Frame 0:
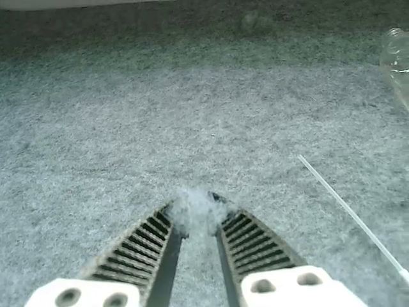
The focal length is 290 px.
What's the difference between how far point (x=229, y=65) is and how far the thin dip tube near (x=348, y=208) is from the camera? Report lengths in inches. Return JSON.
{"estimate_in": 4.8}
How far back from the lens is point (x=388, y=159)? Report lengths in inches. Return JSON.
{"estimate_in": 8.5}
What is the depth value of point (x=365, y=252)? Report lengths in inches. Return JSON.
{"estimate_in": 7.0}
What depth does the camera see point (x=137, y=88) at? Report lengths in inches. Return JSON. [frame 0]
{"estimate_in": 12.3}
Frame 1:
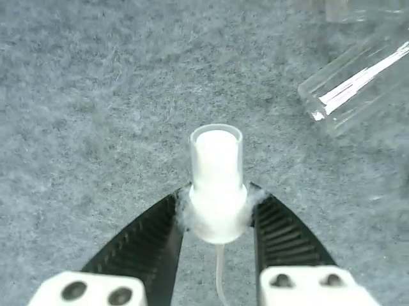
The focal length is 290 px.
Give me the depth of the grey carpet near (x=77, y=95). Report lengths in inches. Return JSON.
{"estimate_in": 7.9}
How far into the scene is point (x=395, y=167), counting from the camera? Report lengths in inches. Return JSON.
{"estimate_in": 8.8}
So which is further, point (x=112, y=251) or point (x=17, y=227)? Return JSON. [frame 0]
{"estimate": "point (x=17, y=227)"}
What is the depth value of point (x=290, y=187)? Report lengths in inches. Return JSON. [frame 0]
{"estimate_in": 8.4}
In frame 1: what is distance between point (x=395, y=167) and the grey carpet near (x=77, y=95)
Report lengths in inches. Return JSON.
{"estimate_in": 9.6}
